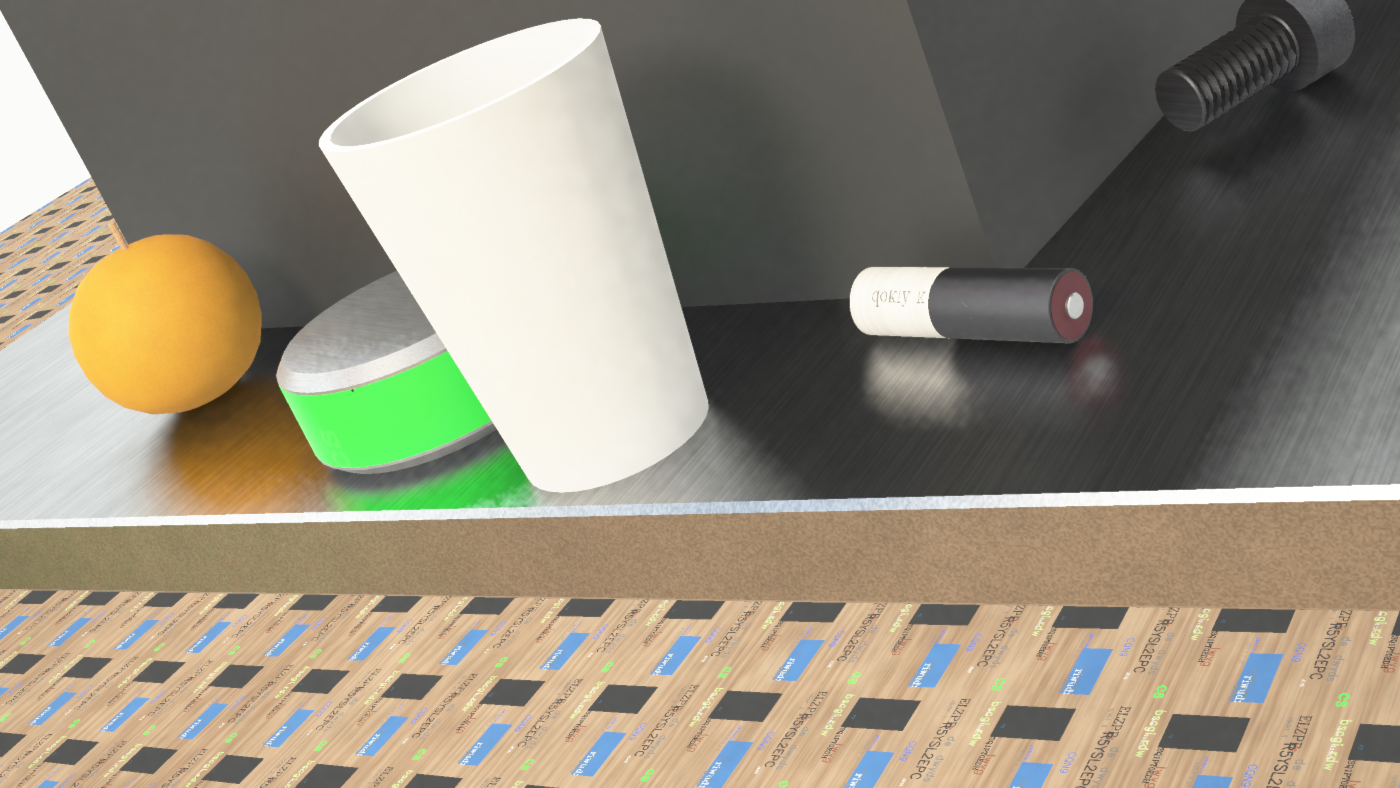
(1) Depth of the cup seen at x=532, y=248 from the viewer in centimetres? Format: JSON
Solution: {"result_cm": 43.1}
(2) Checking: how far is the bolt seen at x=1257, y=58 from my camera right now in centimetres? Format: JSON
Solution: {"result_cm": 51.0}
(3) The surface at x=197, y=454 vs the surface at x=856, y=445, which is nearer the lens? Format: JSON
Solution: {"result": "surface at x=856, y=445"}
(4) Say the depth of the battery seen at x=973, y=303. I need it in centimetres. Format: JSON
Solution: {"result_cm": 44.6}
(5) What is the Euclidean distance between the cup seen at x=532, y=248 and the bolt seen at x=1257, y=58 in centimetres? Format: JSON
Solution: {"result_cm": 22.3}
